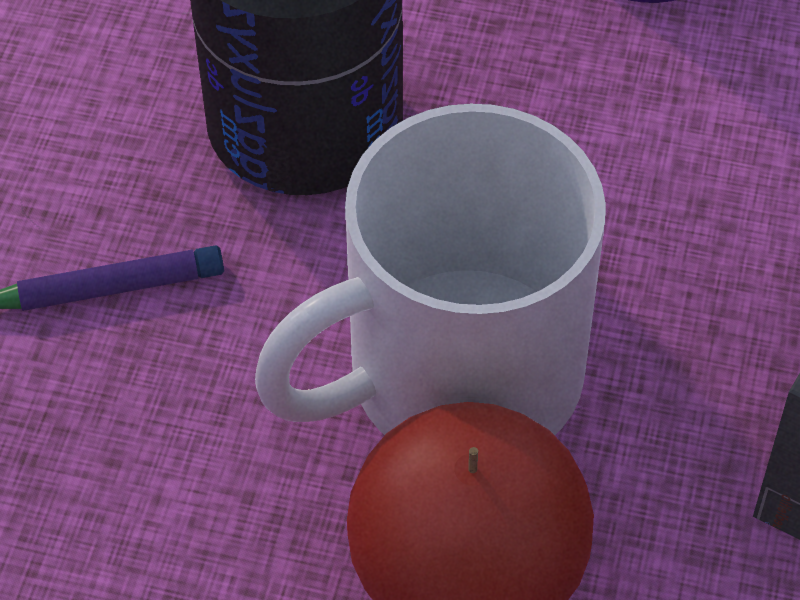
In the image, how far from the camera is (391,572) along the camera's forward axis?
1.910 ft

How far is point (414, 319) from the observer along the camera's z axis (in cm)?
59.4

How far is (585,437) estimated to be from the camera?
661mm

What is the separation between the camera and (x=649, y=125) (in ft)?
2.40

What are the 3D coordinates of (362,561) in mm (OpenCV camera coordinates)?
(-11, 74, 593)

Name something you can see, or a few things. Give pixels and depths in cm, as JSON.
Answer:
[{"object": "pen", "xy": [113, 279], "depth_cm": 68.5}]

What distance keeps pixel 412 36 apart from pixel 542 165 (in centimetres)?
13.8

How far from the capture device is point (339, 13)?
63.6cm

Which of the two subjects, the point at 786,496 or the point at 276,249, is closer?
the point at 786,496

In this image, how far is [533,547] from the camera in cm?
57.7

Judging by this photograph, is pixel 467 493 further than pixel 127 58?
No

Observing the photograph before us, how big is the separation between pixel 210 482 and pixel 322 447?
3.7cm

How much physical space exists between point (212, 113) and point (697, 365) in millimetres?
180

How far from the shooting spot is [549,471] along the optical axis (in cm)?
58.6

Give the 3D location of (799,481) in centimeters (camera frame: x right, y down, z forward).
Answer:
(11.7, 5.3, 61.5)

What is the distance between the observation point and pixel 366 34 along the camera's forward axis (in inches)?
25.68

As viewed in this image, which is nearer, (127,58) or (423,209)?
(423,209)

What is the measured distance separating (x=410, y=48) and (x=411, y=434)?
20.3 cm
